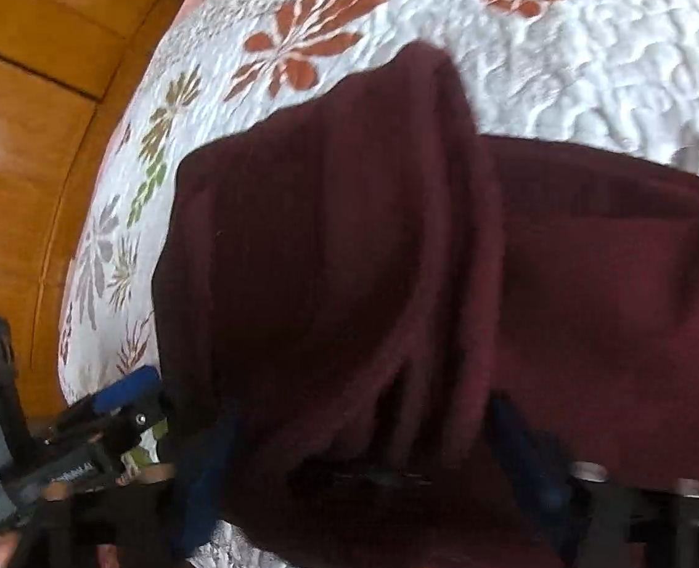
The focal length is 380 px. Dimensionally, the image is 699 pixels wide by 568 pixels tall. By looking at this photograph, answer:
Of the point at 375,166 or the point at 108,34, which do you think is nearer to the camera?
the point at 375,166

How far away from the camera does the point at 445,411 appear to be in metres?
0.111

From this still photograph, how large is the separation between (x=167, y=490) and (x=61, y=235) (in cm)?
163.6

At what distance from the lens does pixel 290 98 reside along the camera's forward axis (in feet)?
0.824

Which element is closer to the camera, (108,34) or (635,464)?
(635,464)

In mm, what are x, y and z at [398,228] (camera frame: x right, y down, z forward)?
(16, -19, 125)

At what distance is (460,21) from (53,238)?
161.8 cm

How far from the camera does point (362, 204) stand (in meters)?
0.133

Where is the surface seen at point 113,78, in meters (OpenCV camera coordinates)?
(-1.075, -0.927, 1.271)

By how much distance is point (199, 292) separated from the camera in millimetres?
186

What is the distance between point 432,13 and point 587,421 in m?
0.246

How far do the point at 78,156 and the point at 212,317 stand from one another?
5.259 ft

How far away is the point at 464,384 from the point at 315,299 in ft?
0.210

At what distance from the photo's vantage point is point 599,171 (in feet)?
0.390

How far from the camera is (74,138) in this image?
3.916ft

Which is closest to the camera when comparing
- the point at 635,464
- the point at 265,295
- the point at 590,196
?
the point at 635,464

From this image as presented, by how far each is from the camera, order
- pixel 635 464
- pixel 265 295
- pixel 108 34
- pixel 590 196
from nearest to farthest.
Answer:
pixel 635 464
pixel 590 196
pixel 265 295
pixel 108 34

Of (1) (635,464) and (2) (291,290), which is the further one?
(2) (291,290)

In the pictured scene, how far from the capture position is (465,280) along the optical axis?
0.113 m

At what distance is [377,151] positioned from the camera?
13.2 centimetres

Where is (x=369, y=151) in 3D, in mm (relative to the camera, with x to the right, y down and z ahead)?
(7, -49, 134)

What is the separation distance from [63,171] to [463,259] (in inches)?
66.35

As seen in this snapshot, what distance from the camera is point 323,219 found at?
0.142 meters
